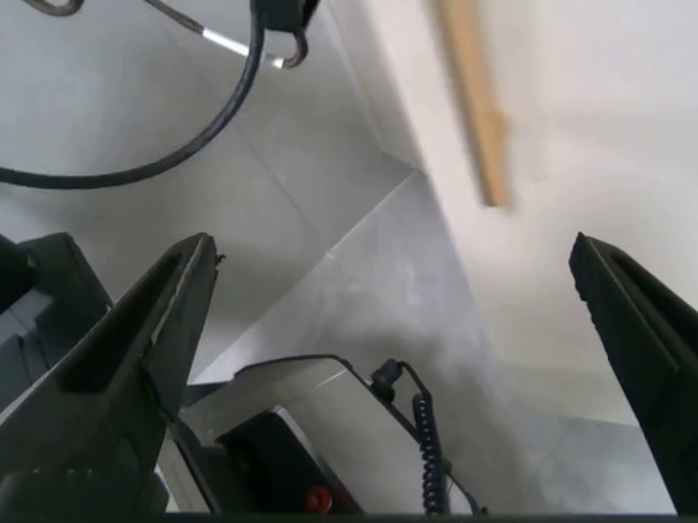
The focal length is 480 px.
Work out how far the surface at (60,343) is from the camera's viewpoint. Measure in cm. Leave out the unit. 48.7
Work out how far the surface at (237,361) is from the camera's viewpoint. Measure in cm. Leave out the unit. 101.8
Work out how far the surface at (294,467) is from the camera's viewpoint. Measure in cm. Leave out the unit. 61.4
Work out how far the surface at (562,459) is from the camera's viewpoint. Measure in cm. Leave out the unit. 65.5
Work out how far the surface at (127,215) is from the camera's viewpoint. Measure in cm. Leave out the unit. 74.1
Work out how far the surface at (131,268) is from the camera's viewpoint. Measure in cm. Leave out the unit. 79.3
